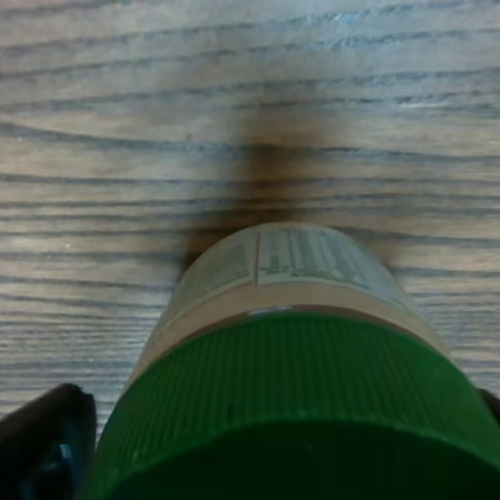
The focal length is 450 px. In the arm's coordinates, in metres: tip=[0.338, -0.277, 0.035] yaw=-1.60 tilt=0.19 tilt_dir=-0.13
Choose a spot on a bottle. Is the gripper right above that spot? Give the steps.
Bottle: at (286, 278)
Going straight down, the gripper lands at: (268, 327)
Gap right in the picture ≈ 0.003 m
Gap up in the picture ≈ 0.029 m
Picture right, in the arm's axes = (cos(yaw), sin(yaw)) = (cos(-1.60), sin(-1.60)) = (-0.029, -1.000)
Picture up, in the arm's axes = (-sin(yaw), cos(yaw)) = (1.000, -0.029)
Move = gap right * picture right + gap up * picture up = 0.003 * (-0.029, -1.000) + 0.029 * (1.000, -0.029) = (0.029, -0.004) m
Goal = tip + move = (0.338, -0.277) + (0.029, -0.004) = (0.367, -0.281) m
Distance to move = sqrt(0.029^2 + (-0.004)^2) = 0.029 m
Lined up (within 0.02 m)? 0.029 >= 0.02, so no
